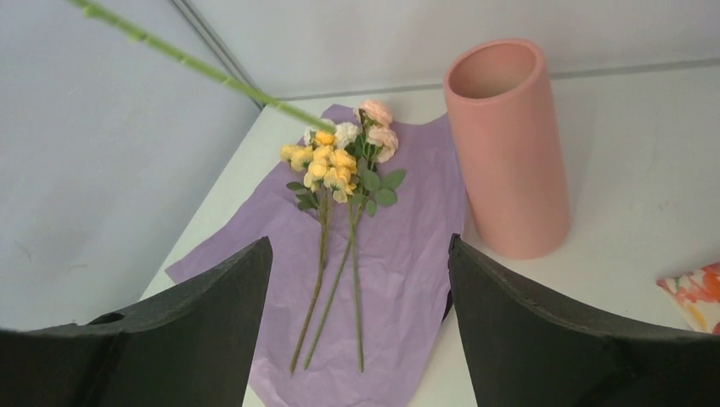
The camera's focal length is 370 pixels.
If we cropped this photo down to only its right half, would the vase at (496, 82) still be in it?
=> yes
Turning the picture 90 degrees clockwise into portrait, which half would hold the vase, the top or bottom?
=> bottom
